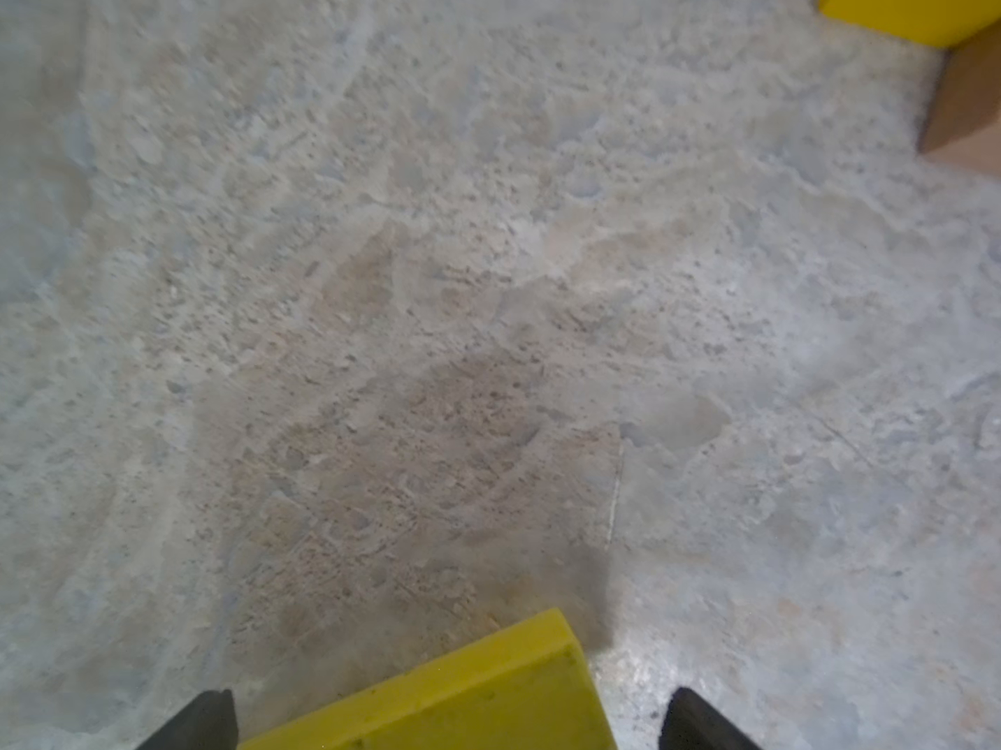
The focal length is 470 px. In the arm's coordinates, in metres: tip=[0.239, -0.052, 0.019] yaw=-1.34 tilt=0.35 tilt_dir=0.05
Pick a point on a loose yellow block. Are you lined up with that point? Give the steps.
Loose yellow block: at (419, 747)
Going straight down, the gripper lands at: (447, 703)
Gap right in the image ≈ -0.006 m
Gap up in the image ≈ -0.005 m
Image right, in the arm's axes = (cos(yaw), sin(yaw)) = (cos(-1.34), sin(-1.34)) = (0.229, -0.973)
Image up, in the arm's axes = (-sin(yaw), cos(yaw)) = (0.973, 0.229)
Move = gap right × image right + gap up × image up = -0.006 × (0.229, -0.973) + (-0.005) × (0.973, 0.229) = (-0.006, 0.005) m
New position = tip + move = (0.239, -0.052) + (-0.006, 0.005) = (0.233, -0.047) m
Length of the move = √((-0.006)² + 0.005²) = 0.008 m
Lined up (within 0.02 m)? 0.008 < 0.02, so yes
